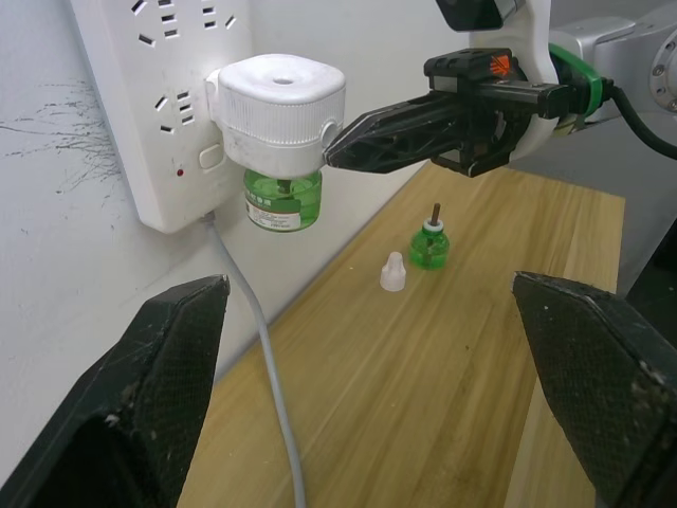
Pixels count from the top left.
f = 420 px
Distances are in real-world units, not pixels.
> Straight-line distance, point x=403, y=159 to point x=547, y=30?
8.9 cm.
> Give the pixel coordinates of a green liquid bottle.
x=282, y=197
